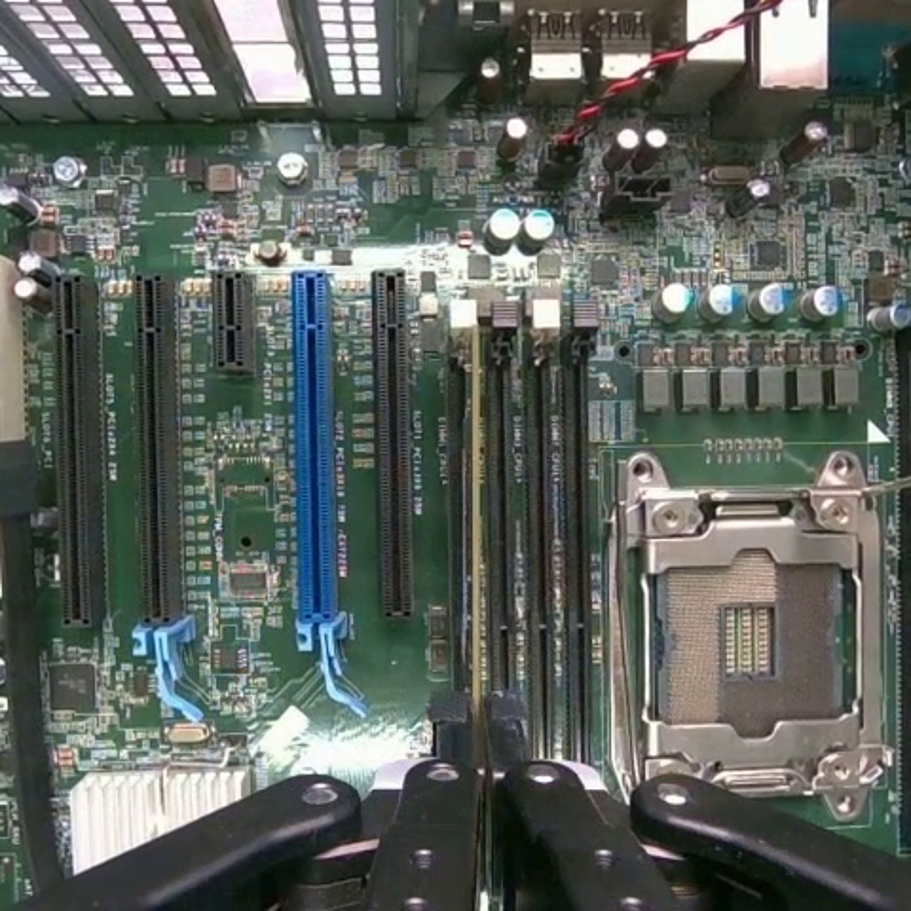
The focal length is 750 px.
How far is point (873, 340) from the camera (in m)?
0.205
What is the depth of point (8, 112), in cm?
19.0
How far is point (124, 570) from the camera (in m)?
0.198
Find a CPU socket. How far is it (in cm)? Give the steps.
Pixel: (758, 631)
Edges: (636, 641), (881, 629)
Apparent size = sqrt((881 - 636)**2 + (641 - 629)**2) = 245 px
Real size ~ 6.9 cm
Depth = focal length * real size / apparent size = 750 * 6.9 / 245 = 21.1 cm
